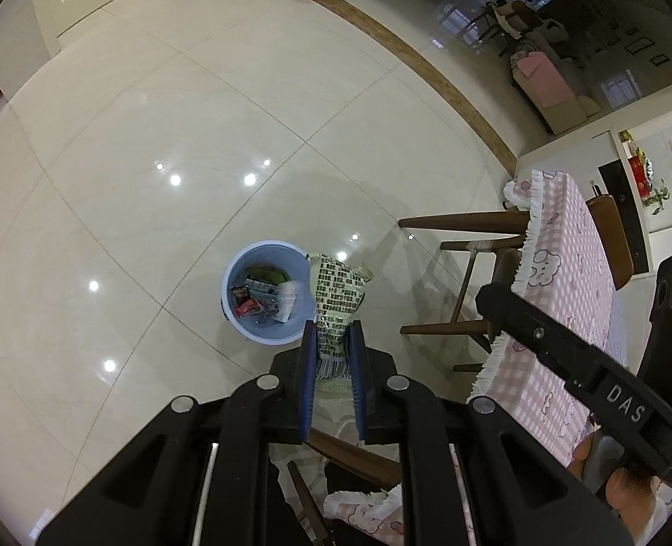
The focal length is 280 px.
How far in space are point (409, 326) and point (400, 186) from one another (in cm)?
58.0

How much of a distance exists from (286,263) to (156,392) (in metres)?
0.592

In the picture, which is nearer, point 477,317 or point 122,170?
point 122,170

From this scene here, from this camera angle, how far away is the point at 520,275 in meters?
0.409

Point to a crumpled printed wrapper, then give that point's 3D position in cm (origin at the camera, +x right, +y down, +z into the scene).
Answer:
(337, 292), at (0.1, 0.9, 12.8)

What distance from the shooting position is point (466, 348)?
1172 millimetres

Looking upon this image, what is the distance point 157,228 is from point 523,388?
0.982 meters

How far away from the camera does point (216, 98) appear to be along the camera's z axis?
86.5 cm

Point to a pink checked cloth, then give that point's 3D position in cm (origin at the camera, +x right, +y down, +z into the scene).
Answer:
[558, 297], at (35.3, 4.4, 33.9)

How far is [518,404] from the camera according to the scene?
275mm

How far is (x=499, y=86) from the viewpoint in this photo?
73.80 inches

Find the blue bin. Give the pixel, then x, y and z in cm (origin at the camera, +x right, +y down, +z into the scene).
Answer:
(266,292), at (-20.5, 5.8, 80.6)

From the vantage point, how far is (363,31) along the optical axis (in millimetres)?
1245

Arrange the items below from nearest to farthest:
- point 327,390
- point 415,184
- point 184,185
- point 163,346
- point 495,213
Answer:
point 327,390 < point 495,213 < point 163,346 < point 184,185 < point 415,184

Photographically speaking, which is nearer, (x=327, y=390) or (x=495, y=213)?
(x=327, y=390)

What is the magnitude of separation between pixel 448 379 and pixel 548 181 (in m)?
0.935

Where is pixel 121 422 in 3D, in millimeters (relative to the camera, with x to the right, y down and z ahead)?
(-694, 501, 613)

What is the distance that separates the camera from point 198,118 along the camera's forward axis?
83.2 cm

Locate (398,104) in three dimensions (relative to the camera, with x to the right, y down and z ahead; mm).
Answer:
(326, -863, 1223)

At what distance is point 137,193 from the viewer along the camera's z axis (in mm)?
729
